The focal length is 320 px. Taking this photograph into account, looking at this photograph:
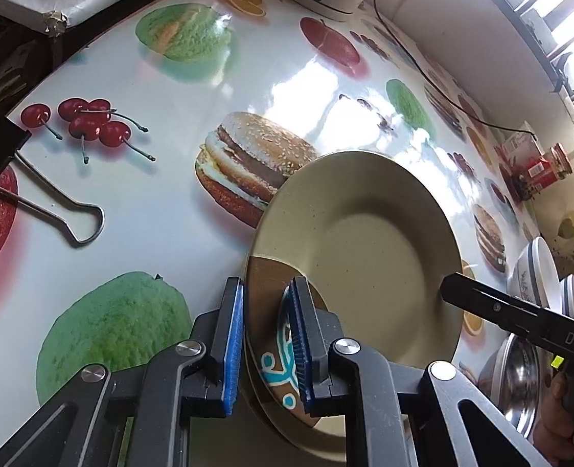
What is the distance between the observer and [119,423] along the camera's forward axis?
0.202 feet

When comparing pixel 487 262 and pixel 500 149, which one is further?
pixel 500 149

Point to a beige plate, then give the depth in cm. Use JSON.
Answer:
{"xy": [373, 252], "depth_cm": 16.3}

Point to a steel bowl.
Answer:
(515, 376)

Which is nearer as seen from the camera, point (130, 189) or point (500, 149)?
point (130, 189)

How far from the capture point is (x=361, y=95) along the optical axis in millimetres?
287

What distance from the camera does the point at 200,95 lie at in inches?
7.31

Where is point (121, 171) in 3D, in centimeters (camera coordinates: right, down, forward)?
(-8.5, -3.1, 14.4)

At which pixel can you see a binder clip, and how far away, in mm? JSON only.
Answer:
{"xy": [9, 182], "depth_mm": 108}

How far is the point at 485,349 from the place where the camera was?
25.8cm

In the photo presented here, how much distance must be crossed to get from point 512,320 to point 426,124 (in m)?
0.284

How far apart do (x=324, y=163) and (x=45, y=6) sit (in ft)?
0.821

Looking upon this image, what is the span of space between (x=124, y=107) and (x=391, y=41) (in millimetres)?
459

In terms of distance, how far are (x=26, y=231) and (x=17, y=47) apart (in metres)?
0.494

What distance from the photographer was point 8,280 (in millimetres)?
97

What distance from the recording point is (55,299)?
0.108 m

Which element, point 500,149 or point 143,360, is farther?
point 500,149

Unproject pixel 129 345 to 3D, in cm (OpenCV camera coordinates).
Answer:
(-6.8, 5.1, 12.0)

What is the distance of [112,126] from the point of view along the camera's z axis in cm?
14.8

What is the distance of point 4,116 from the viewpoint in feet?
0.367
